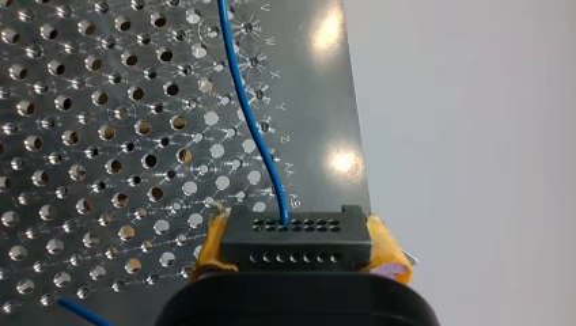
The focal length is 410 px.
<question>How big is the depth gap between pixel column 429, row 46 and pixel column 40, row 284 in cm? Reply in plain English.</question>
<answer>It's 4.8 centimetres deeper.</answer>
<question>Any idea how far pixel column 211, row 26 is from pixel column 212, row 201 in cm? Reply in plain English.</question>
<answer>They're about 10.5 centimetres apart.</answer>
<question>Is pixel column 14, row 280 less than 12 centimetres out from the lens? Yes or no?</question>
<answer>no</answer>
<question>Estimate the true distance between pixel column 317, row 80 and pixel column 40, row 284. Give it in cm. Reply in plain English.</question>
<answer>Straight line: 20.3 centimetres.</answer>
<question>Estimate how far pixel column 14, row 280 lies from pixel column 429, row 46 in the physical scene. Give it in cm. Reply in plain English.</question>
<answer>Approximately 29.9 centimetres.</answer>
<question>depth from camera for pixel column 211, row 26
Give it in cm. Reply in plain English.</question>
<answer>That's 24.3 centimetres.</answer>
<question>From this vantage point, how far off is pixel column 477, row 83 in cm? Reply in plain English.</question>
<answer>29.2 centimetres.</answer>
